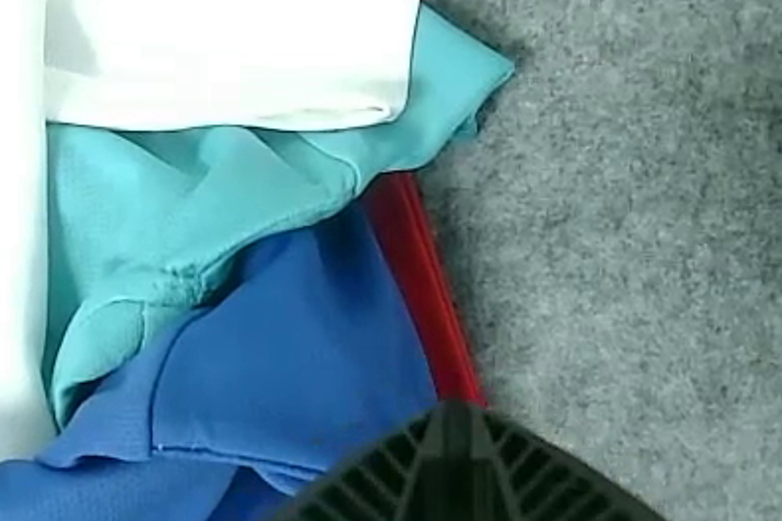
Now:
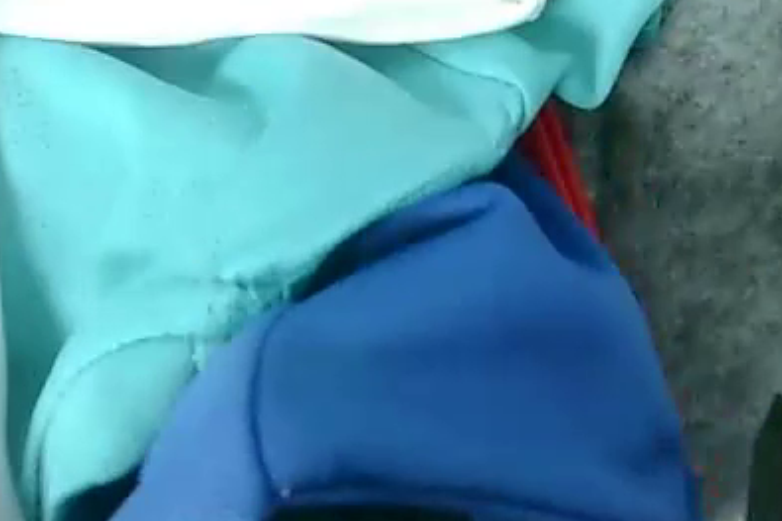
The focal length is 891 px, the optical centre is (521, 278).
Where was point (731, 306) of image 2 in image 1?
[520, 305]
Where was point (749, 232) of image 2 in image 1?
[532, 259]
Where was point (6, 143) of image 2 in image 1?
[64, 190]
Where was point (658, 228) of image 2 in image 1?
[477, 256]
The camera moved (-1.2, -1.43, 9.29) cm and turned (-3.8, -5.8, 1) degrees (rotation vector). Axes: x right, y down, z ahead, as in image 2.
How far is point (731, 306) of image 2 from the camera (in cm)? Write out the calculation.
In image 1: (520, 305)
Lens distortion: small
Corrected for the turn = (520, 305) rotated by (3.8, 5.8, -1) degrees = (610, 245)
Disparity in x = 610 - 731 = -121 px
Pixels from centre = 610 - 521 = 89 px
Depth = (focal length × move right - pixels from centre × move ahead) / disparity = (891 × (-1.2) - 89 × 9.29) / (-121) = (-1069.2 - 826.81) / (-121) = -1896.01 / (-121) = 15.7 cm
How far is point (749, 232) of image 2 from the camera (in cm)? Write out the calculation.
In image 1: (532, 259)
Lens distortion: small
Corrected for the turn = (532, 259) rotated by (3.8, 5.8, -1) degrees = (622, 198)
Disparity in x = 622 - 749 = -127 px
Pixels from centre = 622 - 521 = 101 px
Depth = (focal length × move right - pixels from centre × move ahead) / disparity = (891 × (-1.2) - 101 × 9.29) / (-127) = (-1069.2 - 938.29) / (-127) = -2007.49 / (-127) = 15.8 cm
